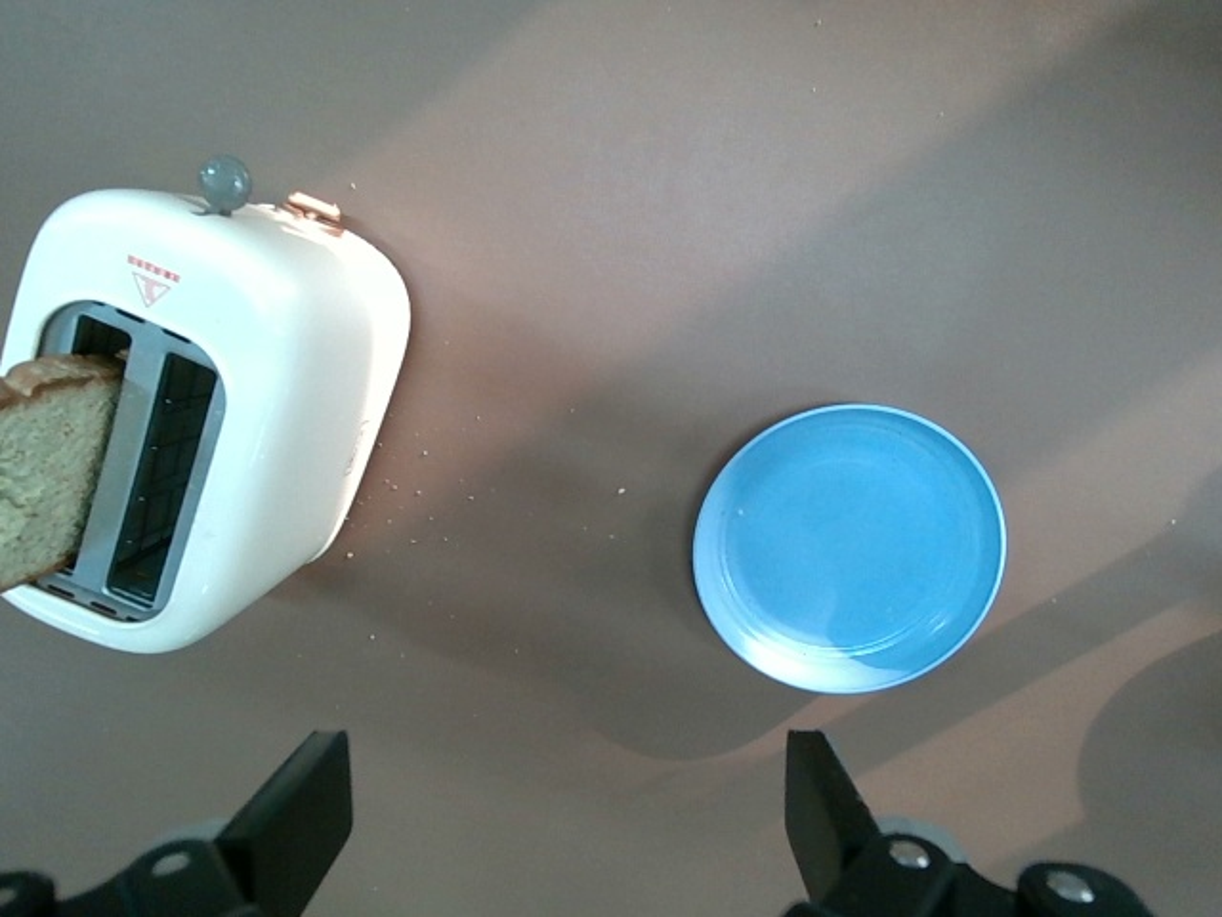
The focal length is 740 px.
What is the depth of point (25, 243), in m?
0.48
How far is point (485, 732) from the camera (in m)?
0.55
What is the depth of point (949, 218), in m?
0.45
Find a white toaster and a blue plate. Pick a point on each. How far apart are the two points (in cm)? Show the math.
White toaster: at (251, 383), depth ≈ 32.9 cm
Blue plate: at (850, 545), depth ≈ 49.8 cm
Offset in the image plane ≈ 33.3 cm
Depth offset = 49.8 - 32.9 = 16.9 cm
Straight-line distance = sqrt(offset in the image plane^2 + depth offset^2) = sqrt(33.3^2 + 16.9^2) = 37.3 cm
